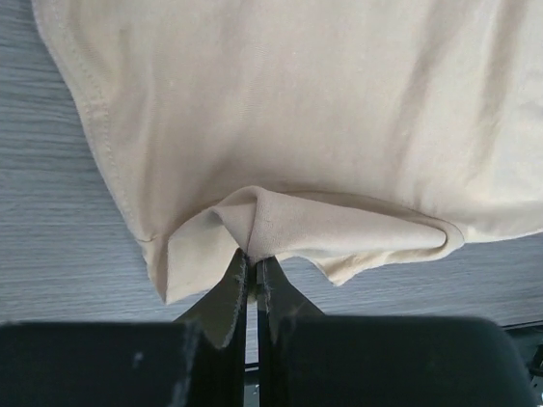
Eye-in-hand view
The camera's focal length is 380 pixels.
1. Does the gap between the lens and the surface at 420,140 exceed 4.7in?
yes
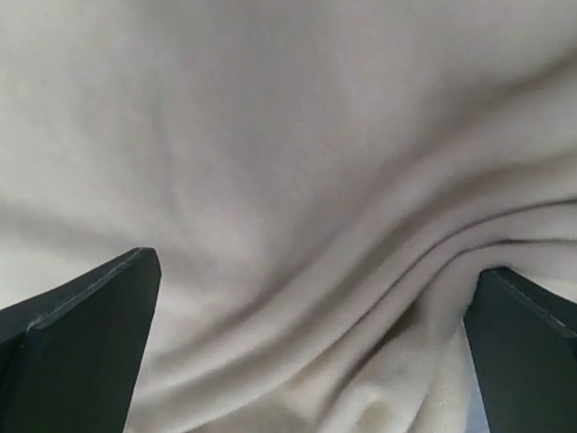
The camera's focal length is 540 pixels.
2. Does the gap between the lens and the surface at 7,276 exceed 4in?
yes
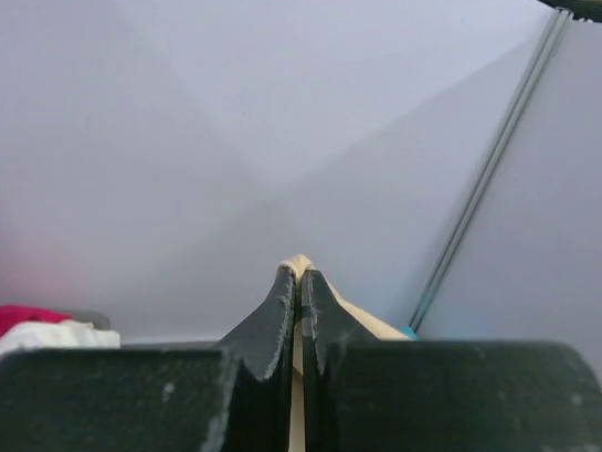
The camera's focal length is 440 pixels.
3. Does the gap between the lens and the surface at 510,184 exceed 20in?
yes
